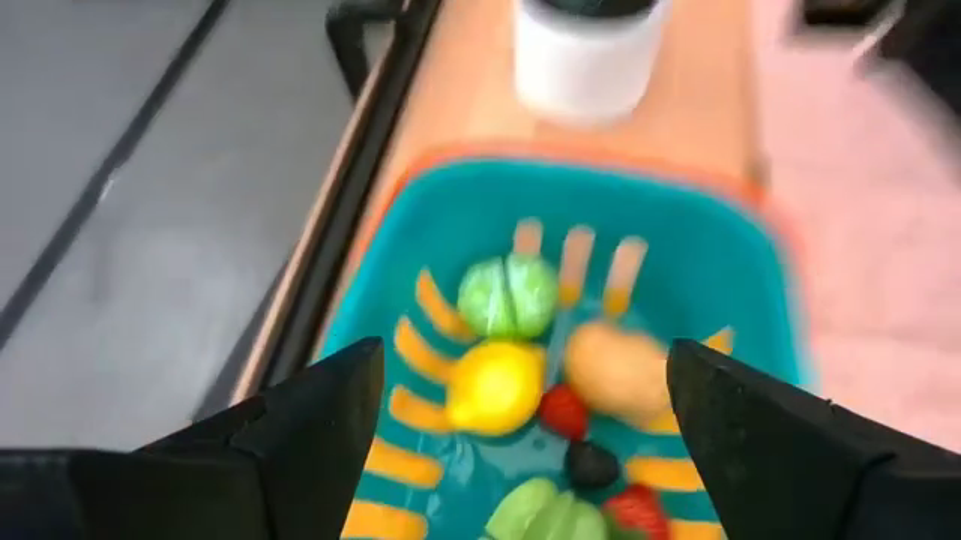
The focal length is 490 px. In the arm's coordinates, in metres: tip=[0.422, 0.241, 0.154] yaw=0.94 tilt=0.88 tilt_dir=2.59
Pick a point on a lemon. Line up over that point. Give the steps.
Lemon: pixel (496, 386)
Spot straight below the gripper: (534, 467)
Gap right in the image ≈ -0.015 m
Gap up in the image ≈ 0.027 m
Image right, in the arm's axes = (cos(yaw), sin(yaw)) = (cos(0.94), sin(0.94)) = (0.590, 0.808)
Image up, in the arm's axes = (-sin(yaw), cos(yaw)) = (-0.808, 0.590)
Move = gap right × image right + gap up × image up = -0.015 × (0.590, 0.808) + 0.027 × (-0.808, 0.590) = (-0.031, 0.004) m
Goal = tip + move = (0.422, 0.241) + (-0.031, 0.004) = (0.391, 0.245) m
Distance to move = √((-0.031)² + 0.004²) = 0.031 m
Lined up before the move (within 0.02 m)? 0.031 ≥ 0.02, so no
